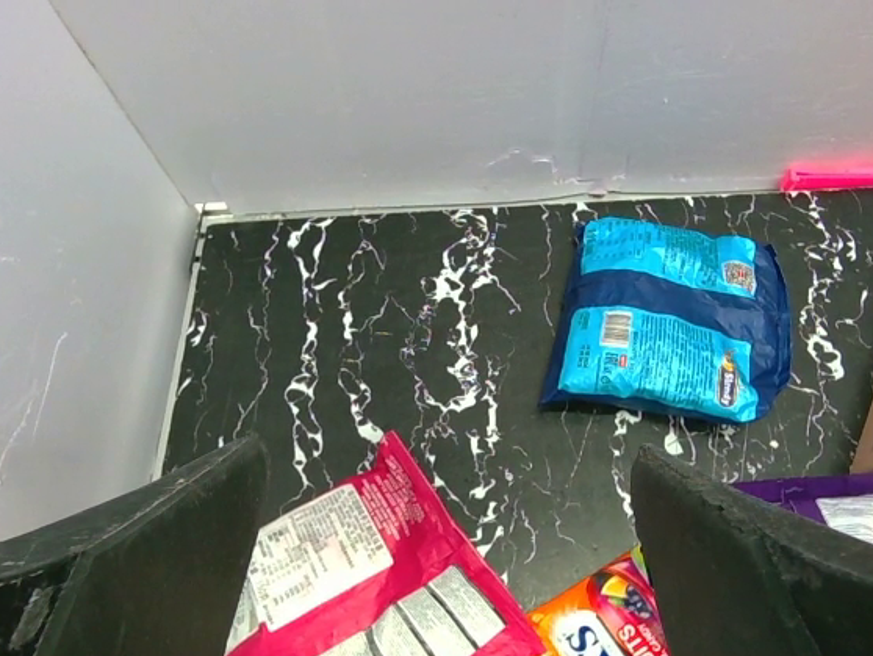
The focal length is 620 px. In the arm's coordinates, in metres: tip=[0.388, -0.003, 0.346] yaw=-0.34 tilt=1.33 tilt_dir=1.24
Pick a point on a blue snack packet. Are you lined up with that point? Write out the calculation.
Blue snack packet: at (675, 328)
Going straight down, the gripper lands at: (470, 605)
Error right in the picture ≈ 0.162 m
Error up in the picture ≈ 0.204 m
Picture right, in the arm's axes = (cos(yaw), sin(yaw)) = (cos(-0.34), sin(-0.34)) = (0.943, -0.333)
Picture up, in the arm's axes = (-sin(yaw), cos(yaw)) = (0.333, 0.943)
Move = error right * picture right + error up * picture up = 0.162 * (0.943, -0.333) + 0.204 * (0.333, 0.943) = (0.221, 0.138) m
New position = tip + move = (0.388, -0.003) + (0.221, 0.138) = (0.609, 0.135) m
Length of the move = sqrt(0.221^2 + 0.138^2) = 0.261 m
Lined up (within 0.02 m)? 0.261 >= 0.02, so no
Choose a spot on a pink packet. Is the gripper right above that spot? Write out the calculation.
Pink packet: at (376, 617)
Going straight down, the gripper lands at: (470, 605)
Error right in the picture ≈ -0.063 m
Error up in the picture ≈ -0.010 m
Picture right, in the arm's axes = (cos(yaw), sin(yaw)) = (cos(-0.34), sin(-0.34)) = (0.943, -0.333)
Picture up, in the arm's axes = (-sin(yaw), cos(yaw)) = (0.333, 0.943)
Move = error right * picture right + error up * picture up = -0.063 * (0.943, -0.333) + (-0.010) * (0.333, 0.943) = (-0.063, 0.012) m
New position = tip + move = (0.388, -0.003) + (-0.063, 0.012) = (0.325, 0.009) m
Length of the move = sqrt((-0.063)^2 + 0.012^2) = 0.064 m
Lined up (within 0.02 m)? 0.064 >= 0.02, so no
